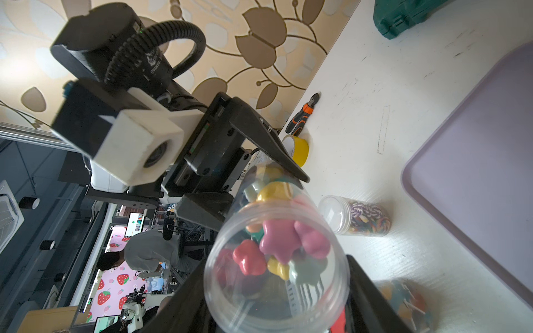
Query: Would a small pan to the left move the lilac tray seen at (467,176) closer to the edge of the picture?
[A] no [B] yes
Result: [B] yes
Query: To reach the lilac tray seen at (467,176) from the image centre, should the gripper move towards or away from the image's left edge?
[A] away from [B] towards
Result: [A] away from
